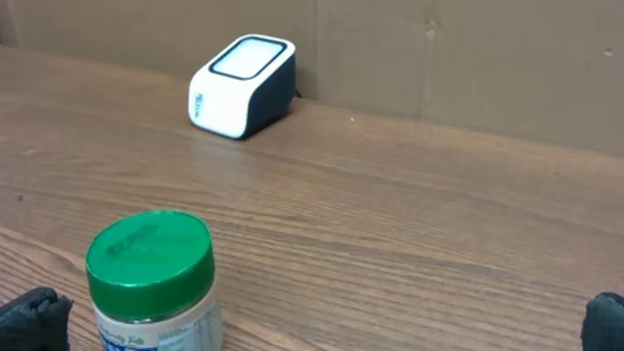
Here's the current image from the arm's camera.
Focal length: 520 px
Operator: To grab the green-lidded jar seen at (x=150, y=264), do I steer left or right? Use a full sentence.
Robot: To line up with the green-lidded jar seen at (x=150, y=264), the gripper must shift left.
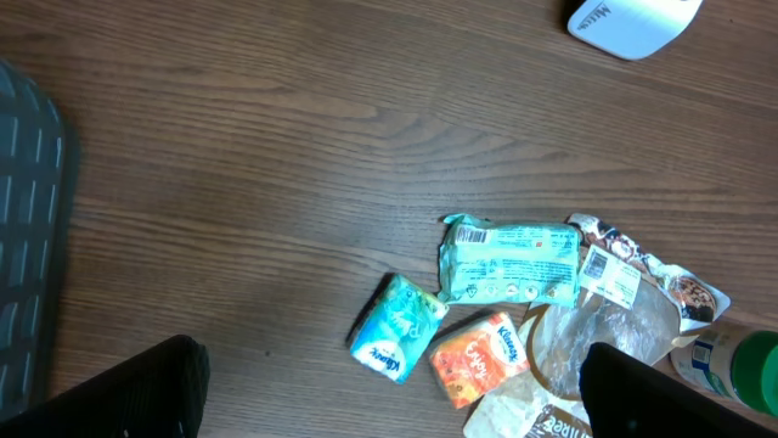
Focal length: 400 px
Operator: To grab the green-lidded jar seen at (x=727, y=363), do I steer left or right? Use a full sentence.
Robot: To line up with the green-lidded jar seen at (x=727, y=363), the gripper must shift right.
